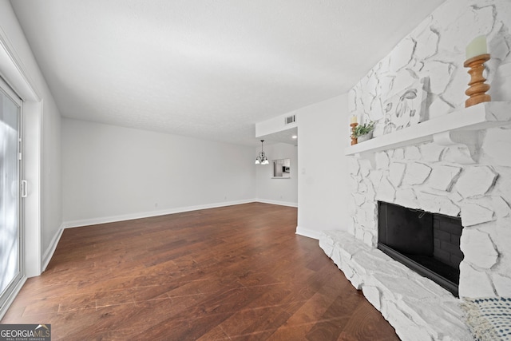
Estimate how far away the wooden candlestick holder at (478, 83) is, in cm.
122.8
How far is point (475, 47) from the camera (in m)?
1.213
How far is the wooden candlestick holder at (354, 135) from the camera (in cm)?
272.7
